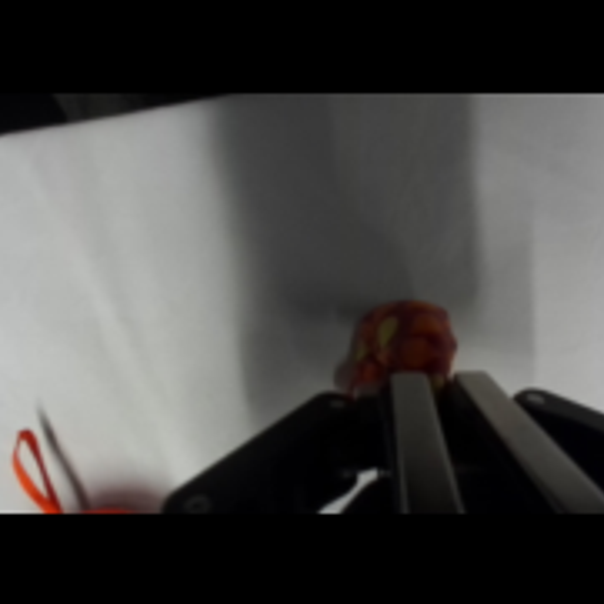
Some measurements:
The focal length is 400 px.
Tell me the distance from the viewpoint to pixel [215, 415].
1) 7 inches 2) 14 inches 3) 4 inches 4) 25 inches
1
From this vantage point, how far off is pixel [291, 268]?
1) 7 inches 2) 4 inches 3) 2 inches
1
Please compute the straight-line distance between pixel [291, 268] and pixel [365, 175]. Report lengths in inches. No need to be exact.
2 inches
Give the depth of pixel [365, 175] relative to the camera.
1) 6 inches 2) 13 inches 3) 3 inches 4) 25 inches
1
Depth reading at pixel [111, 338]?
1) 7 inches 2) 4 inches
1
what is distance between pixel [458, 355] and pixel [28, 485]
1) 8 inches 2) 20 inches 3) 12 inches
1
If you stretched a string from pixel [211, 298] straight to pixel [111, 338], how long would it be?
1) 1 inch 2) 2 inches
2
